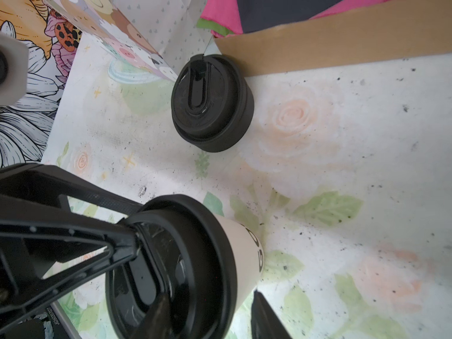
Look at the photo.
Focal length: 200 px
A card covers exactly one half of the image, left or right. Which half must it be if the part of the cardboard box at (397, 28) is hidden?
Answer:
Right
To tow the cardboard box at (397, 28) closer to the centre of the photo, which side of it should the rope be tied to, left or right?
Answer:
Left
